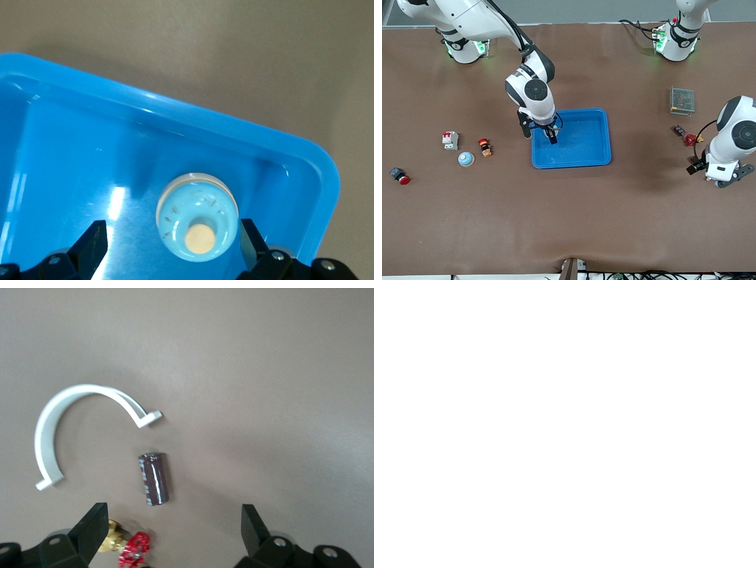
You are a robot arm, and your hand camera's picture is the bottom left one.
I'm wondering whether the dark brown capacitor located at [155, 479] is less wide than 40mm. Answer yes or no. yes
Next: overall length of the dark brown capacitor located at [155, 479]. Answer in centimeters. 6.6cm
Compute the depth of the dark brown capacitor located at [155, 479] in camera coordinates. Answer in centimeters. 28.0cm
